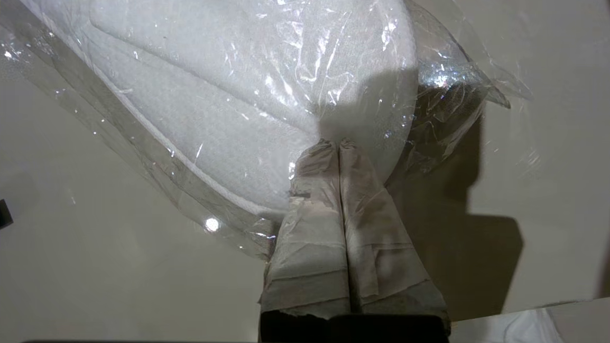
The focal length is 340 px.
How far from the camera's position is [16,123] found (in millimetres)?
220

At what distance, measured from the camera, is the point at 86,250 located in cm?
21.9

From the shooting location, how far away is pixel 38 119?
0.21 meters

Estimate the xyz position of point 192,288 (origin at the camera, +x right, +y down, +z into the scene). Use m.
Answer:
(-0.064, 0.067, 0.197)

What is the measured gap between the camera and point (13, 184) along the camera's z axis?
23.0 centimetres

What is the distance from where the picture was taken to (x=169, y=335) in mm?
210

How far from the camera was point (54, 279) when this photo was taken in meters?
0.23

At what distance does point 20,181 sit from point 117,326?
0.12 metres

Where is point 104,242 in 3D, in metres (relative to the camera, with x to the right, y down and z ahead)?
(-0.125, 0.044, 0.213)

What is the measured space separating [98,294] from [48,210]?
0.209ft

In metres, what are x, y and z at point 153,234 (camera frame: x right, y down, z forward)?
(-0.088, 0.037, 0.199)

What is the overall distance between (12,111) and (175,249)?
0.14 meters

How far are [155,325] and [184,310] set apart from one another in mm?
27

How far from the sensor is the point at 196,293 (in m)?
0.20

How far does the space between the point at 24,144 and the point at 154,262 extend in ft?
0.39

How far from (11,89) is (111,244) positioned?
118mm

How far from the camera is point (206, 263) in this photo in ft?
0.63

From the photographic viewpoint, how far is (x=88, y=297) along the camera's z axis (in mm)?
226
